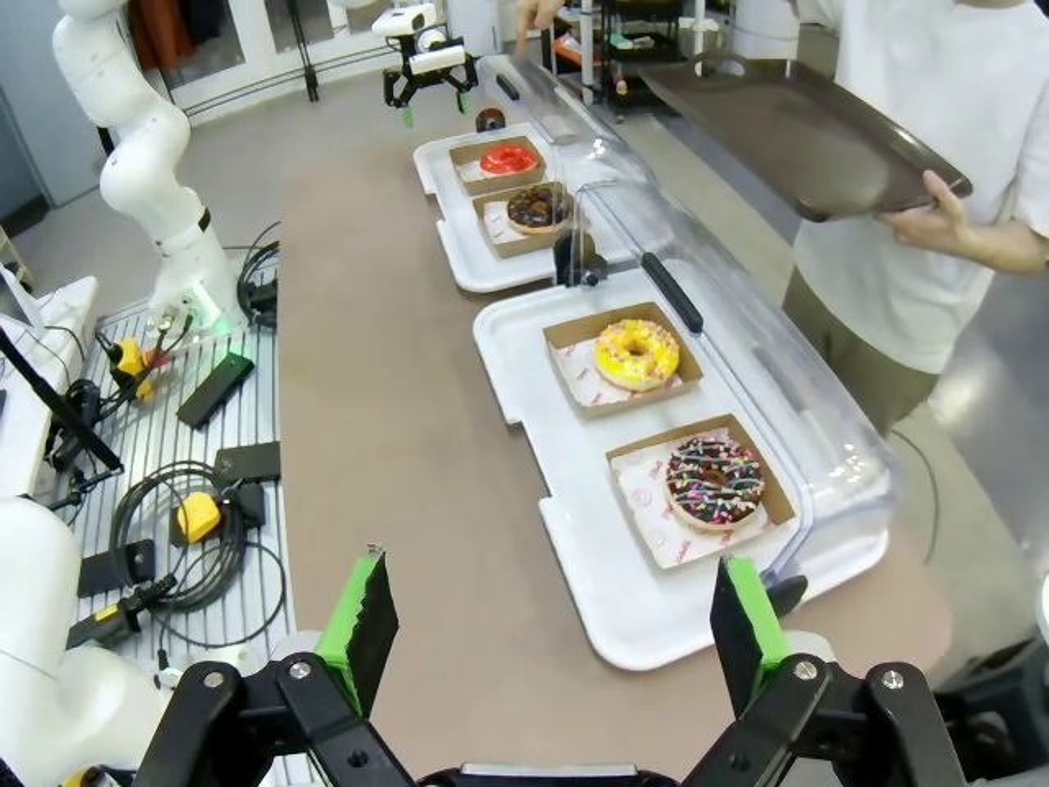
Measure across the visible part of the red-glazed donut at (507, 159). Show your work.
Actual span: about 9.3 cm
Opposite edges: (482, 159), (538, 159)
Span in the image = 538 - 482 = 56 px
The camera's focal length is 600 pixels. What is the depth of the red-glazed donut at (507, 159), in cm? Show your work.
Distance = focal length * actual span / span in the image = 600 * 9.3 / 56 = 99.6 cm
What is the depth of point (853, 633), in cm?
46.1
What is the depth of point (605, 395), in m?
0.632
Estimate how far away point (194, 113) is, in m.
3.428
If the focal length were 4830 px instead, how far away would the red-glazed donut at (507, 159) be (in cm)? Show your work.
Distance = focal length * actual span / span in the image = 4830 * 9.3 / 56 = 802.1 cm
